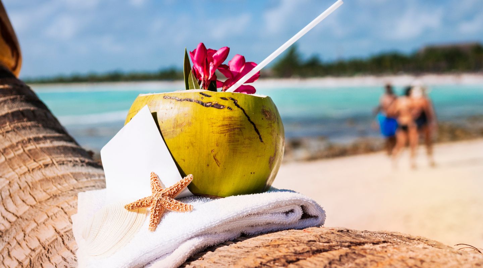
How far is the seashell from me, looking through this camera? No need to be exact.
roughly 591 millimetres
What depth would a depth sensor at the camera report for the starfish at 162,200? No need to be exact.
roughly 592 millimetres
Is the coconut drink at 219,127 out past 1500 millimetres from the camera?
no
Give an estimate of the distance between the spot at 223,148 and the seashell at 111,229. No need to be exact.
roughly 141 millimetres
What distance is the spot at 223,148 from the camera at? No need to be exact.
roughly 596 millimetres
How far away does the white card sit from the point where this was shot? No need to be exact.
roughly 613 millimetres
